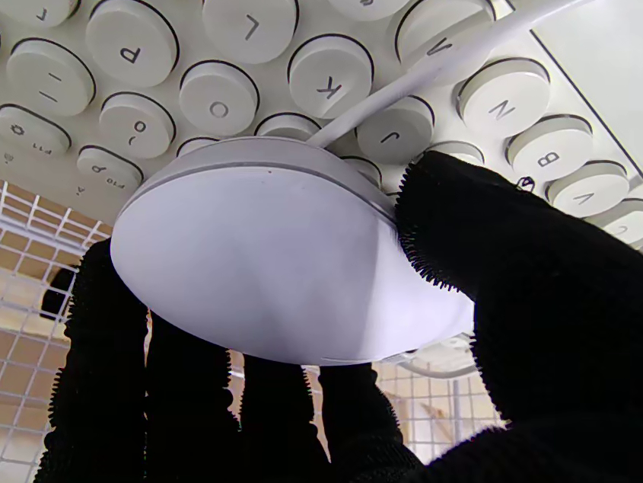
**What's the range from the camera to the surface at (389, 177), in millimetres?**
Roughly 103 millimetres.

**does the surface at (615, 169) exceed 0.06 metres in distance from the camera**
Yes.

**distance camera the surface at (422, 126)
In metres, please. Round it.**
Roughly 0.09 metres.

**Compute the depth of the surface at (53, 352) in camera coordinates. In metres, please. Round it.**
Roughly 0.36 metres.

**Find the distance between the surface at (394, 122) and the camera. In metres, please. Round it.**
Roughly 0.09 metres.

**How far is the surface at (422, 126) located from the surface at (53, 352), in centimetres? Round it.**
Roughly 40 centimetres.

